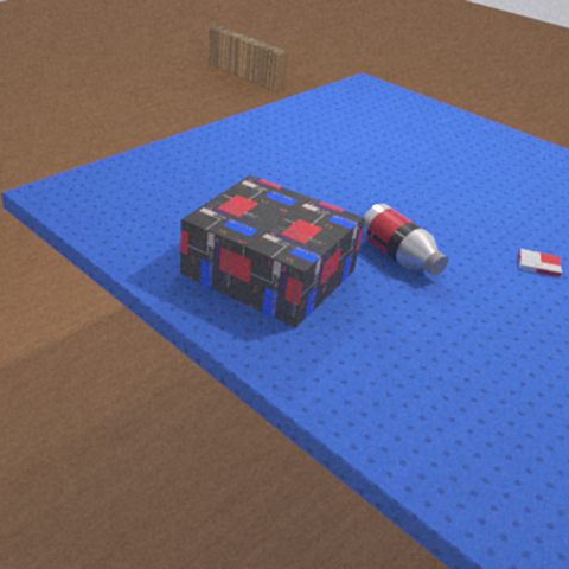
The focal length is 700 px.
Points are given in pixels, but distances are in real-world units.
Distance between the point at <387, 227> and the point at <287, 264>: 21.8 cm
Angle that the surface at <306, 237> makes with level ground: 0°
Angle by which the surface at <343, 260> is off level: 90°
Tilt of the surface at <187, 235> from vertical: 0°
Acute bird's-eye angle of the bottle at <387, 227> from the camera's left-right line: 54°
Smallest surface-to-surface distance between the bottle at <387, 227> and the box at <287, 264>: 5.0 cm
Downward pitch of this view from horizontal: 36°
